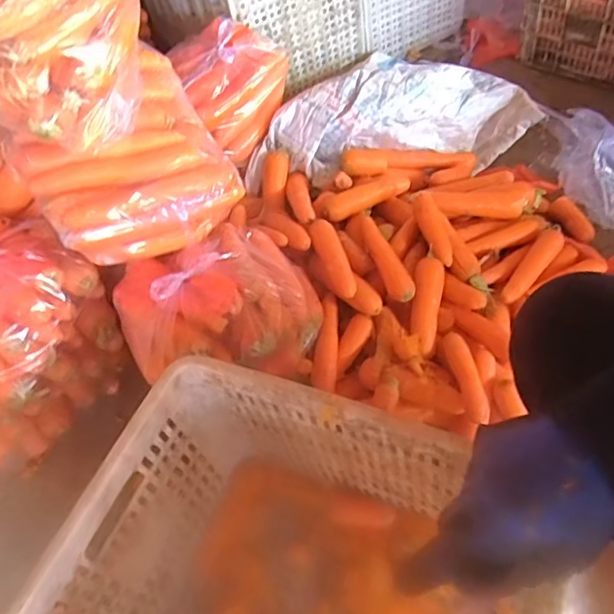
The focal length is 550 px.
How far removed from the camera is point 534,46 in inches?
57.41

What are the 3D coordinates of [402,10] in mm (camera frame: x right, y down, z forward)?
(266, -824, 1430)

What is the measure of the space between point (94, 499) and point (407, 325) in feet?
1.627

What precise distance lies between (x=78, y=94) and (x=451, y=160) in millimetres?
781

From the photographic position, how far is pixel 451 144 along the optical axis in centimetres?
121.2

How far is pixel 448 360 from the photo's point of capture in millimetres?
863

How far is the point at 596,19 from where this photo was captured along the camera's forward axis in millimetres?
1285

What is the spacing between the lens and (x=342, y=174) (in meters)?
1.097

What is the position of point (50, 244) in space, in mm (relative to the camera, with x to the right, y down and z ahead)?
(-388, -100, 881)

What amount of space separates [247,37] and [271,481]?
0.856 meters

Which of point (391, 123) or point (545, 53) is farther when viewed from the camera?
point (545, 53)

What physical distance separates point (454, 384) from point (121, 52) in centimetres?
66.1

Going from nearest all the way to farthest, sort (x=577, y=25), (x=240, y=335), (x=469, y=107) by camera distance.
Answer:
(x=240, y=335), (x=469, y=107), (x=577, y=25)

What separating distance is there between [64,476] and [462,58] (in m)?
1.452

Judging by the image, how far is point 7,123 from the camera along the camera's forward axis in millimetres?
733

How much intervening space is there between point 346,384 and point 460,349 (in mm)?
196

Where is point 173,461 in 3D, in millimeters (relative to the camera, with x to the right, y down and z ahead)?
(-161, 186, 731)

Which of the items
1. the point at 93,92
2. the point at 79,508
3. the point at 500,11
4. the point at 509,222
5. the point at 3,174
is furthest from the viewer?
the point at 500,11

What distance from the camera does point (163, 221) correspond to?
0.760m

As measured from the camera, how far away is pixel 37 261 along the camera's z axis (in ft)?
2.706

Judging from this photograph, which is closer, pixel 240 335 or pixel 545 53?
pixel 240 335

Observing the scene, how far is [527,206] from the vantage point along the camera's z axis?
1.056 metres

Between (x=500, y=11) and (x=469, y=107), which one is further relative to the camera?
(x=500, y=11)
